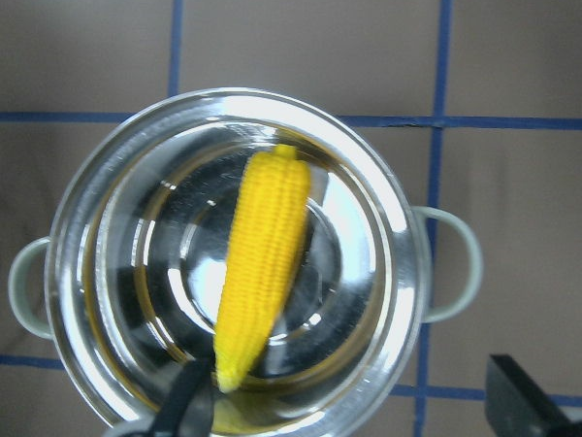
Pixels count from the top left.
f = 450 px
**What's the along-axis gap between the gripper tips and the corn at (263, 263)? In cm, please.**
Around 14.8 cm.

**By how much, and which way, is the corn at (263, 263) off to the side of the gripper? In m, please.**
Left by 0.047 m.

